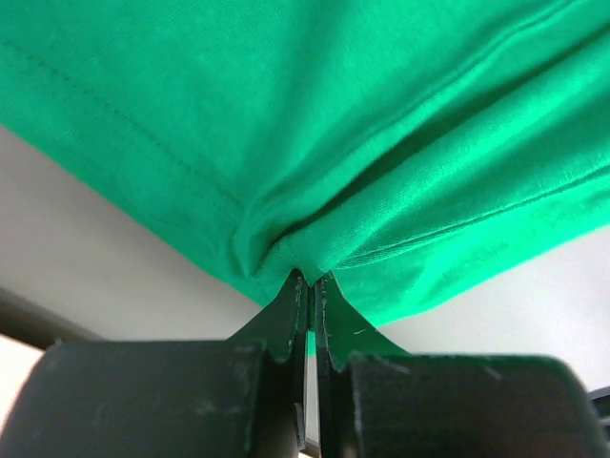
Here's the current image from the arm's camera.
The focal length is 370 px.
From where the picture was taken, the spot at (435, 63) is about 10.4 cm away.
In camera coordinates, the spot at (395, 234) has a depth of 13.6 cm.
Relative to the camera, the green cloth at pixel (362, 143) sits at a depth of 11.7 cm.
From the green cloth at pixel (362, 143) to the spot at (395, 234) it is 3.8 cm.
When the spot at (533, 78) and the spot at (495, 227) are compared by camera distance, the farther is the spot at (495, 227).
